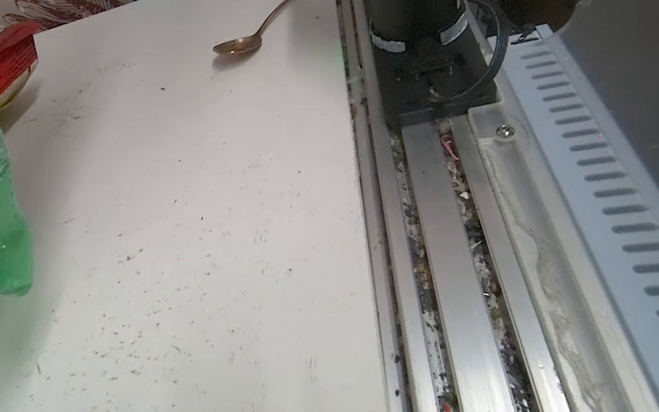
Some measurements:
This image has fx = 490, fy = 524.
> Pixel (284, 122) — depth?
About 0.391 meters
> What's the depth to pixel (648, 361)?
About 0.242 meters
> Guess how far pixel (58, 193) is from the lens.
About 0.388 meters
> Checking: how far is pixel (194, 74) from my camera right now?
About 0.467 meters
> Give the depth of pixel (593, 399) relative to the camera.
About 0.232 meters
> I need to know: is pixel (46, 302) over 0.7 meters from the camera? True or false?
False
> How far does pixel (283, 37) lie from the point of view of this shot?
About 0.474 meters
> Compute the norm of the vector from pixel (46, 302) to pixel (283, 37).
About 0.309 meters
